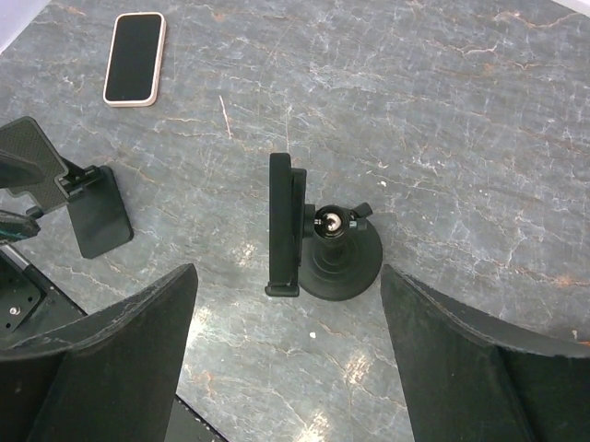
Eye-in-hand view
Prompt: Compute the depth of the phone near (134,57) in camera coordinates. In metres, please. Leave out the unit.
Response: 0.520

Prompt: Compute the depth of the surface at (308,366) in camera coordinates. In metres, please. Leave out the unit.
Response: 0.410

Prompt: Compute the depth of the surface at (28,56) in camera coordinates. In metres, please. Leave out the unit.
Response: 0.551

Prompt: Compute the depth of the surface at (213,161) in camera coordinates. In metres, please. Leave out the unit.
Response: 0.480

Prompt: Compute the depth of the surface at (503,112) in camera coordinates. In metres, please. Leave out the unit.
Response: 0.456

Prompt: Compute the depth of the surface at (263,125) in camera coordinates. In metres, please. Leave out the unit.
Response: 0.484

